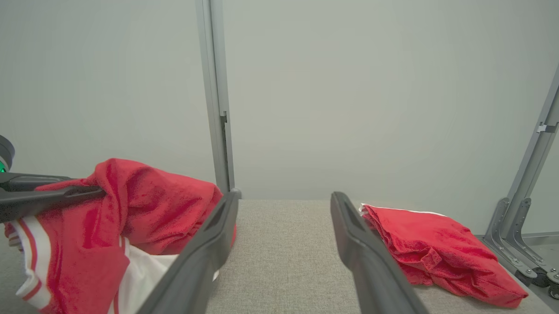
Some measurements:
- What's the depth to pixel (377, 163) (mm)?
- The depth is 766 millimetres.
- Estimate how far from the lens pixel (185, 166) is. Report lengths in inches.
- I'd say 31.1 inches.
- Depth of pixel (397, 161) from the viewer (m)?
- 0.761 metres.
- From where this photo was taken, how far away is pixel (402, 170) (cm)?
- Pixel (402, 170) sits about 76.8 centimetres away.
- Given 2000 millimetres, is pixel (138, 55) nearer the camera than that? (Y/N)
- Y.
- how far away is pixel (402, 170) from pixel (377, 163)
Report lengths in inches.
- That's roughly 3.6 inches.
